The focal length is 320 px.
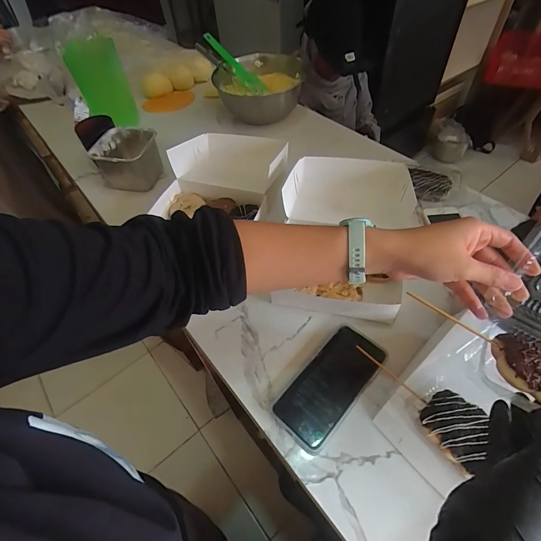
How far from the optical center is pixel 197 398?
121.7 centimetres

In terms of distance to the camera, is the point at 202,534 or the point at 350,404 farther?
the point at 202,534

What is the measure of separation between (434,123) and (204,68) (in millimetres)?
1524

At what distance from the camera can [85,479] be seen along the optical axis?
173 mm

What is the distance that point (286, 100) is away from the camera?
78.8 cm

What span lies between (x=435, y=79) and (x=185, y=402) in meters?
1.91

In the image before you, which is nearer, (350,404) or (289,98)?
(350,404)

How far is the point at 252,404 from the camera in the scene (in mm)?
432

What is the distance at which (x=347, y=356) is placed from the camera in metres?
0.45

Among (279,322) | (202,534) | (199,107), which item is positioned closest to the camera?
(279,322)

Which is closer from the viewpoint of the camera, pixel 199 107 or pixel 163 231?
pixel 163 231

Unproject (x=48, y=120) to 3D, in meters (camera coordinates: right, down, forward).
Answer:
(-0.639, -0.431, 0.933)

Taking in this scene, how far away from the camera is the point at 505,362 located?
268 mm

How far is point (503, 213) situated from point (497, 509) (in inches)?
22.87

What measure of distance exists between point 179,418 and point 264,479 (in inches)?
14.63

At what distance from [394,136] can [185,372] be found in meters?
1.56

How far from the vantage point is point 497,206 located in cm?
62.0

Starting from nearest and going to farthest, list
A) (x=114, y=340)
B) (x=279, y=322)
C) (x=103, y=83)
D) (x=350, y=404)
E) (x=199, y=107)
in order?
1. (x=114, y=340)
2. (x=350, y=404)
3. (x=279, y=322)
4. (x=103, y=83)
5. (x=199, y=107)

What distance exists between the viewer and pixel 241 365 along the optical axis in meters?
0.47

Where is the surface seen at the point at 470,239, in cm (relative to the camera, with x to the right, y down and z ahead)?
(18.1, -2.8, 29.3)

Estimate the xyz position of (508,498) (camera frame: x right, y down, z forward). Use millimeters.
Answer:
(138, 132, 188)

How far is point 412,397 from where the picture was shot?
0.36 meters

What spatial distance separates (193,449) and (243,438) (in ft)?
0.62
